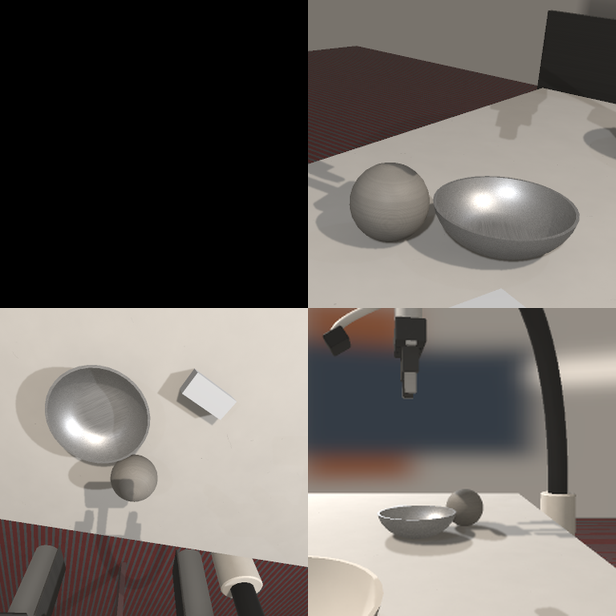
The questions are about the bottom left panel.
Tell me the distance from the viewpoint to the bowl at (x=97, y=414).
roughly 313 mm
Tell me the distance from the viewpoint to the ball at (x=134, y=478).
roughly 304 mm
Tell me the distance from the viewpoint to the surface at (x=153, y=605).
roughly 2400 mm
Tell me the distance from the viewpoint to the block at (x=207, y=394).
roughly 287 mm
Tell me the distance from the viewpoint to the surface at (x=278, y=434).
roughly 345 mm
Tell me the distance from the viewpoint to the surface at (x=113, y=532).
roughly 448 mm
